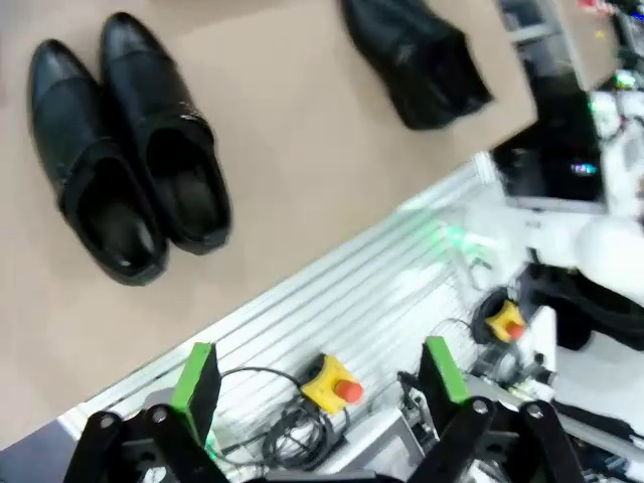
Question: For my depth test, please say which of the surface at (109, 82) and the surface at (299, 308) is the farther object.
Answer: Looks like the surface at (299, 308).

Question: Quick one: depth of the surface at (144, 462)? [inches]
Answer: The depth is 3.4 inches.

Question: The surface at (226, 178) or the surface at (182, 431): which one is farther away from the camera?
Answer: the surface at (226, 178)

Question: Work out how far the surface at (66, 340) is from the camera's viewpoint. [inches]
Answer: It's about 12.7 inches away.

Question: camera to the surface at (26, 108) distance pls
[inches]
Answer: It's 10.8 inches away.

